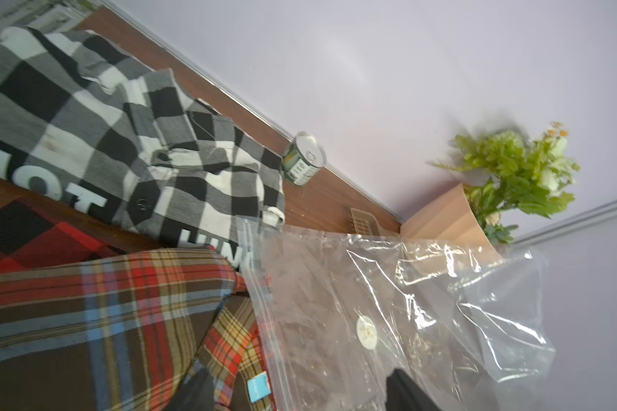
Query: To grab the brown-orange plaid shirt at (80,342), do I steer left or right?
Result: left
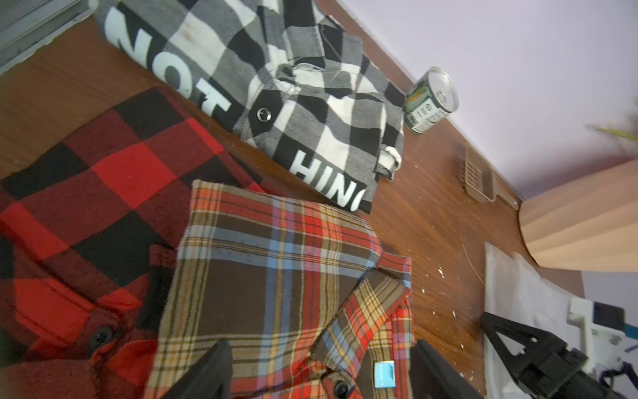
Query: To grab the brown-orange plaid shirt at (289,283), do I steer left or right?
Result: left
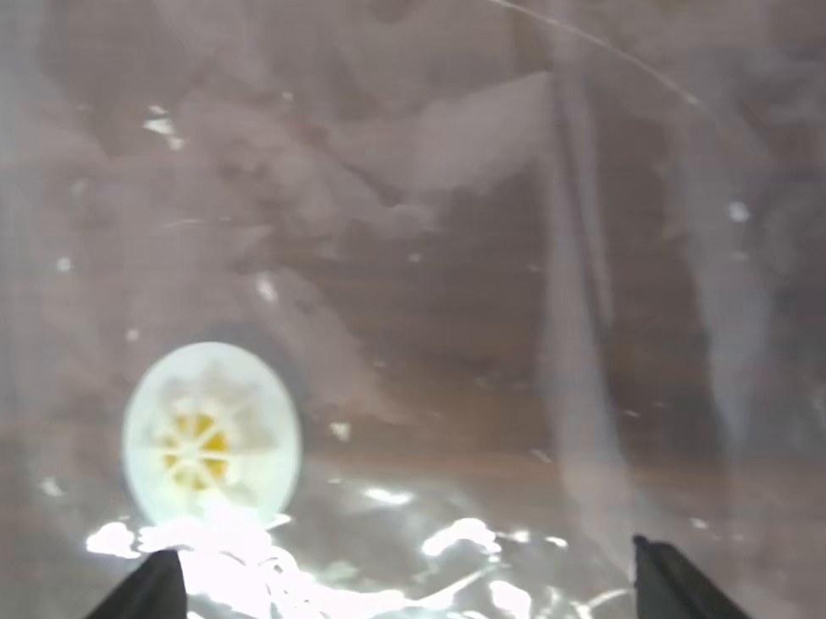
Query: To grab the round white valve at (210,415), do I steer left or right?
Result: left
